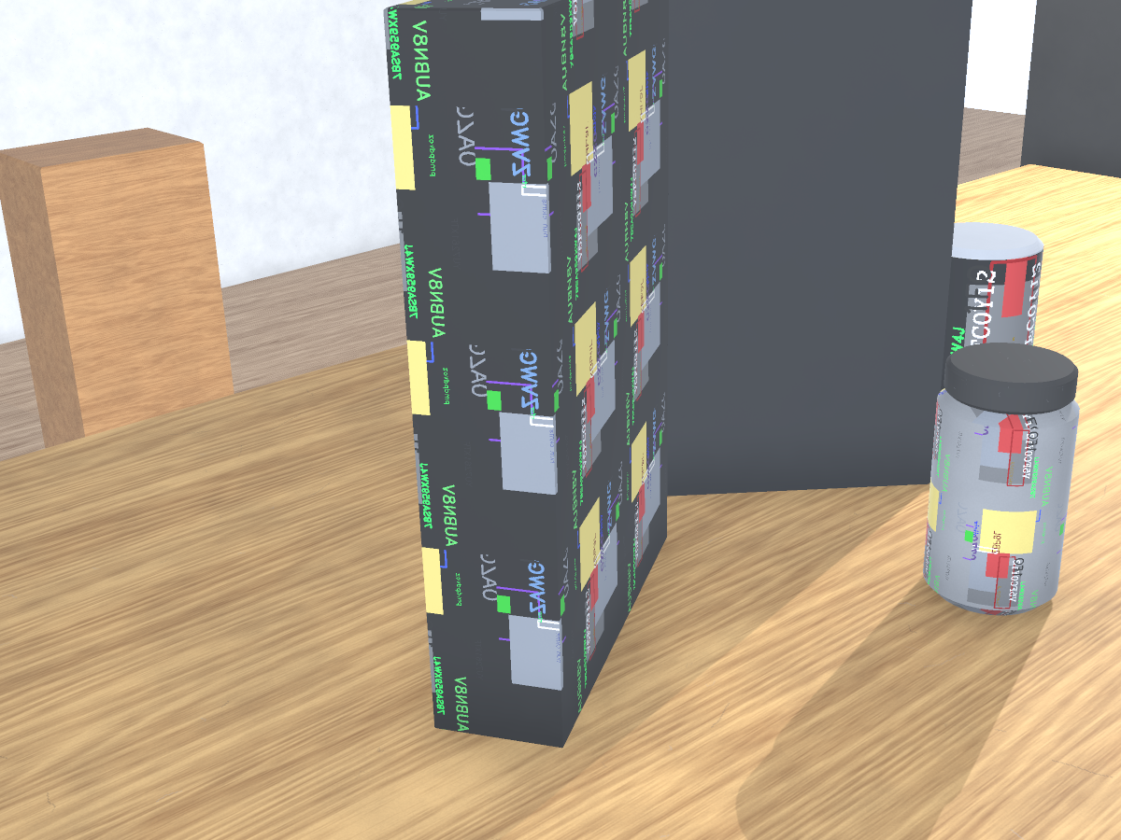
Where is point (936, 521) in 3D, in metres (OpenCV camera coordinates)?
(0.175, 0.047, 0.653)

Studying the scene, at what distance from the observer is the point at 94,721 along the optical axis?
59.2cm

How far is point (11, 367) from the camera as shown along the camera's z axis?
3.104 meters

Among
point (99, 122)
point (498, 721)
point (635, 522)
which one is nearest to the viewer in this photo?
point (498, 721)

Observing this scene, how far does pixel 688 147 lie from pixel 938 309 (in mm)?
164

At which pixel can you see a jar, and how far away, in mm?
[1000, 477], 621 mm

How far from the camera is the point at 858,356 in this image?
0.755 m

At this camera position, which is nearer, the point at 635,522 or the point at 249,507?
the point at 635,522

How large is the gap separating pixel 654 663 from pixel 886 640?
0.352 ft

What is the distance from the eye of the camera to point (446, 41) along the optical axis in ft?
1.537

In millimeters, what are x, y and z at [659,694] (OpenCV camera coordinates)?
(43, 118, 599)

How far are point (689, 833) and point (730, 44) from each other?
382 mm

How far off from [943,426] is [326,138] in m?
3.290

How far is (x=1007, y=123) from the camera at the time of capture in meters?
5.416

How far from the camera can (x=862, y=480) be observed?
2.572ft

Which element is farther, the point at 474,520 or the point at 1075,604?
the point at 1075,604

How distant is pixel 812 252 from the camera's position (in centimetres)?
73.2

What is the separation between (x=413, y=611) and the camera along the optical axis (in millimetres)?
670
